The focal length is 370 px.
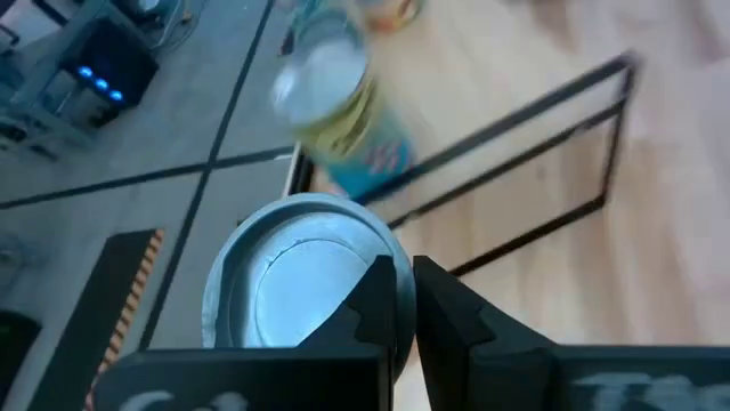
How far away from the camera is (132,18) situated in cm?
320.5

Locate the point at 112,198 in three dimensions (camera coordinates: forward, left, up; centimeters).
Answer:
(237.3, 166.2, 7.3)

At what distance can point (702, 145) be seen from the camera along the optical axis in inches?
13.69

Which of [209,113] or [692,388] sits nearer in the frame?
[692,388]

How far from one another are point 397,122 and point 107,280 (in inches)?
89.72

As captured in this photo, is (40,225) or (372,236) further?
(40,225)

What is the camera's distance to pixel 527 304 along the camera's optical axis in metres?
0.349

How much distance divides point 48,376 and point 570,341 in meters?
2.402

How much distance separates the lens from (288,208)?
0.368 feet

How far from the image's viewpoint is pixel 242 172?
1948mm

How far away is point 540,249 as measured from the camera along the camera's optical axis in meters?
0.368

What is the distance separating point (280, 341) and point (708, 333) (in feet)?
1.138

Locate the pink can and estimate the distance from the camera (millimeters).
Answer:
(295,284), 114 millimeters

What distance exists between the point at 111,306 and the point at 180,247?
46.7 centimetres

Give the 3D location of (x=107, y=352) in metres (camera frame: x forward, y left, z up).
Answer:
(1.723, 1.231, -0.673)

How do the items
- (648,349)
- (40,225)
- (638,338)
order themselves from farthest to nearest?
(40,225) → (638,338) → (648,349)

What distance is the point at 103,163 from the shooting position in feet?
8.688

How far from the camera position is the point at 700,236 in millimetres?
316
